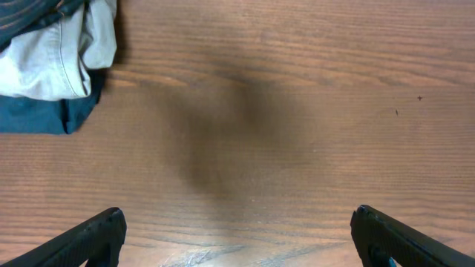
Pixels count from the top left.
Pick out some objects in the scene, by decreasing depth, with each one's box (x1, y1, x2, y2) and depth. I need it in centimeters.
- folded cloth: [0, 70, 105, 134]; 24.6 cm
- folded cloth: [0, 0, 117, 101]; 22.4 cm

